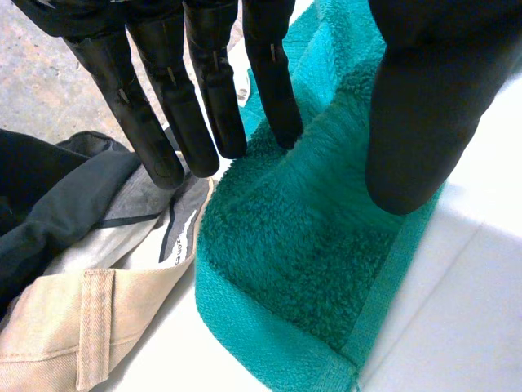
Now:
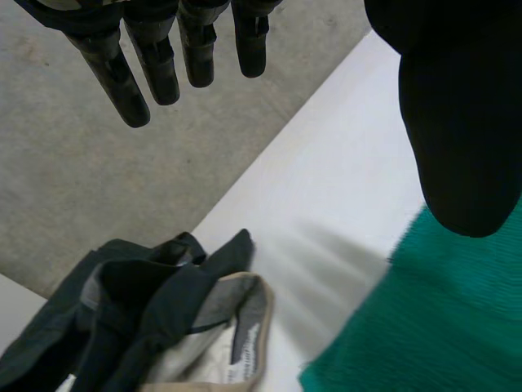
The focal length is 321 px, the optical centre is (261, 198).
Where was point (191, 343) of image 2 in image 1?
[103, 241]
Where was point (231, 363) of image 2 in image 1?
[160, 260]
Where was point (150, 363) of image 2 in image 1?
[39, 262]
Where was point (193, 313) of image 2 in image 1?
[106, 201]
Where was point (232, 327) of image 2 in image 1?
[165, 225]
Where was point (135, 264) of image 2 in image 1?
[23, 139]
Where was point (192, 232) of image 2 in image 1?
hidden
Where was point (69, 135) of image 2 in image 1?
out of view
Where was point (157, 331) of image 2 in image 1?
[49, 219]
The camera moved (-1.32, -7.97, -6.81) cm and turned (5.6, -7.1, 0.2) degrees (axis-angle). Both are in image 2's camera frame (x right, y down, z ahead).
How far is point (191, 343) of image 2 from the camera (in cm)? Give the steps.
In image 1: (103, 241)
Lens distortion: small
Without the rotation = (103, 241) rotated by (-5.6, 7.1, -0.2) degrees = (148, 271)
Parallax in y = 271 - 343 = -72 px
Pixels from centre = 271 - 198 = 73 px
Depth = (focal length * move down - pixels from centre * move ahead) / parallax = (321 * (-7.97) - 73 * (-6.81)) / (-72) = (-2558.37 - (-497.13)) / (-72) = -2061.24 / (-72) = 28.6 cm
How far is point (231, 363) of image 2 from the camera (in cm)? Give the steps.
In image 1: (160, 260)
Lens distortion: small
Without the rotation = (160, 260) rotated by (-5.6, 7.1, -0.2) degrees = (201, 291)
Parallax in y = 291 - 363 = -72 px
Pixels from centre = 291 - 198 = 93 px
Depth = (focal length * move down - pixels from centre * move ahead) / parallax = (321 * (-7.97) - 93 * (-6.81)) / (-72) = (-2558.37 - (-633.33)) / (-72) = -1925.04 / (-72) = 26.7 cm
